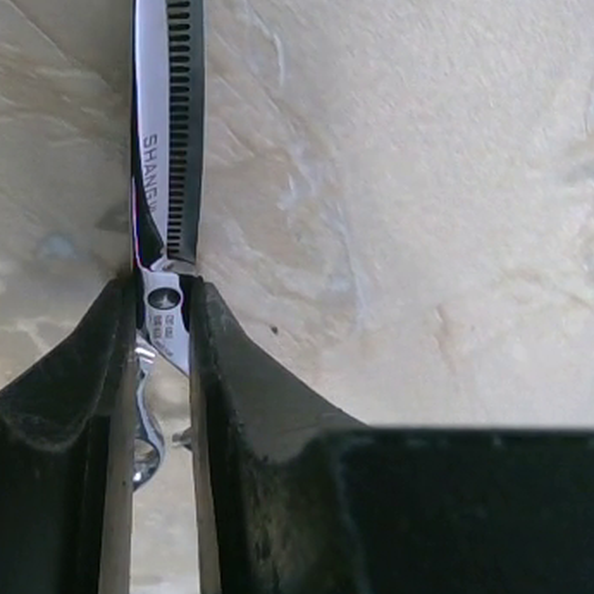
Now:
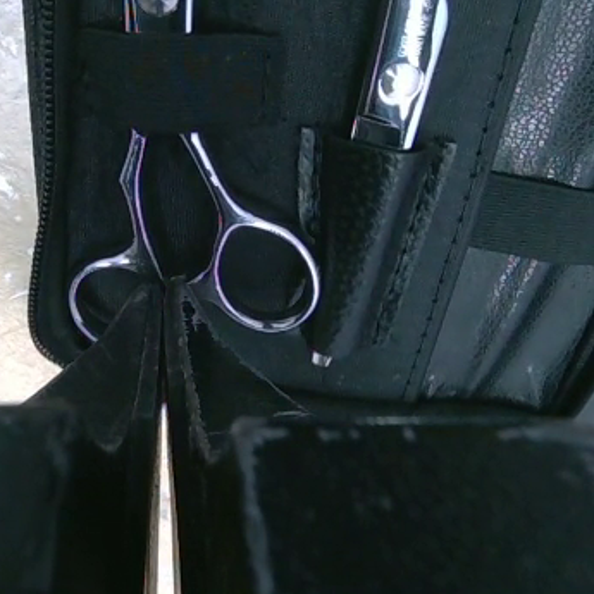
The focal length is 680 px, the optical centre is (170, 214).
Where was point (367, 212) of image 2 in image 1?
out of view
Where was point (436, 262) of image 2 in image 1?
out of view
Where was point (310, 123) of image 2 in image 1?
out of view
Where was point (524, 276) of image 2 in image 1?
out of view
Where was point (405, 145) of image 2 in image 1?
out of view
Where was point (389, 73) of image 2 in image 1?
out of view
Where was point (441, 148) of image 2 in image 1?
out of view
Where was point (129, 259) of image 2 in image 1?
out of view
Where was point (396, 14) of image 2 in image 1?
out of view
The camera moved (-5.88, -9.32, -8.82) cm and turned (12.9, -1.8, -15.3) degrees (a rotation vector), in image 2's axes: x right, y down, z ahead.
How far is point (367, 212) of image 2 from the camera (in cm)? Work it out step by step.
Match in image 1: out of view, so can't triangulate
Depth by eye: about 13.7 cm
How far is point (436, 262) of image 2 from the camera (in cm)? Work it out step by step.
Match in image 1: out of view, so can't triangulate
Depth by eye: about 14.8 cm
